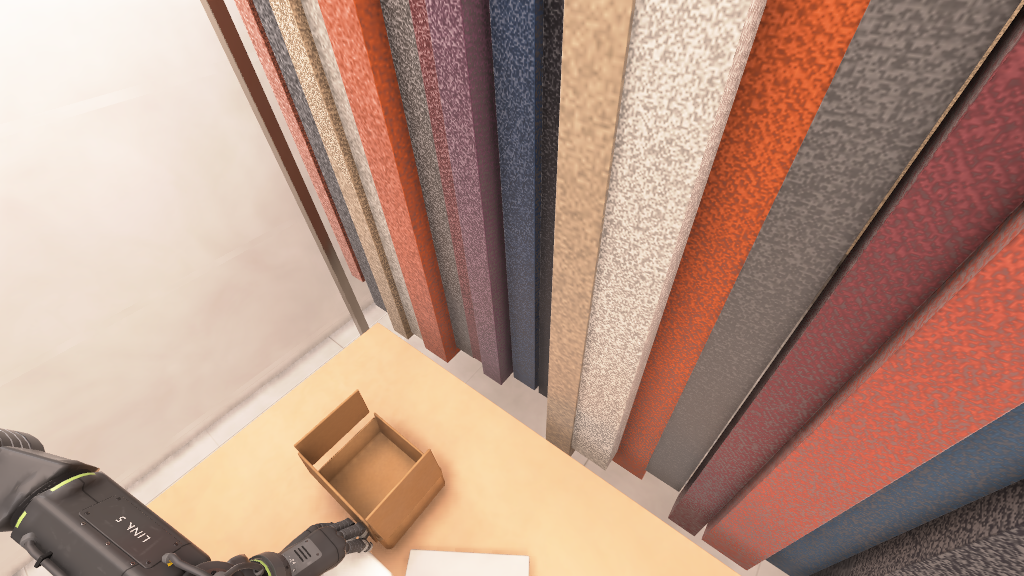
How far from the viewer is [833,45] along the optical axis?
0.33 metres

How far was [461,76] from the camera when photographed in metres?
0.56

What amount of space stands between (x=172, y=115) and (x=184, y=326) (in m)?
0.72

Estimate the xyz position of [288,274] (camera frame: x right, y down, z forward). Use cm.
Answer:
(-92.7, -5.6, 172.1)

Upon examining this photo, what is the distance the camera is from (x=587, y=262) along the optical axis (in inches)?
22.24

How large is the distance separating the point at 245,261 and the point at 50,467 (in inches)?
50.18

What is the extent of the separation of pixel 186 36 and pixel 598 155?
1348mm

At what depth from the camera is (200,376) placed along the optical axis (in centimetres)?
160.1

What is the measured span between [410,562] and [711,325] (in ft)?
1.98

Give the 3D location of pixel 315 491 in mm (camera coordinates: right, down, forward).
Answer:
(-365, 378, 771)

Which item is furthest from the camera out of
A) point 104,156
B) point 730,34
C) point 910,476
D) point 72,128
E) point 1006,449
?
point 104,156

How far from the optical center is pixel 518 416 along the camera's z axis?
1.70m

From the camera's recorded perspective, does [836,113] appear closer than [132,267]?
Yes

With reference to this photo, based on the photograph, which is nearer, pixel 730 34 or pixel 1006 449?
pixel 730 34

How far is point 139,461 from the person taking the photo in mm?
1550

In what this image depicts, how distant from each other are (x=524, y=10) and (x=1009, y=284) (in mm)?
515

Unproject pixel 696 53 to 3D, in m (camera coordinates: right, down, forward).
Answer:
(0.154, -0.196, 0.346)

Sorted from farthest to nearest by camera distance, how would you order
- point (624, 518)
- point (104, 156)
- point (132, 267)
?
point (132, 267) → point (104, 156) → point (624, 518)

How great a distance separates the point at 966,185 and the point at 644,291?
295 millimetres

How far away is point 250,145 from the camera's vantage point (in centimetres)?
140.4

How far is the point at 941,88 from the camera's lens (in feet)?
1.01

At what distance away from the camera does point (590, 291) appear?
0.60 m

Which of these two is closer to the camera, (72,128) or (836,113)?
(836,113)
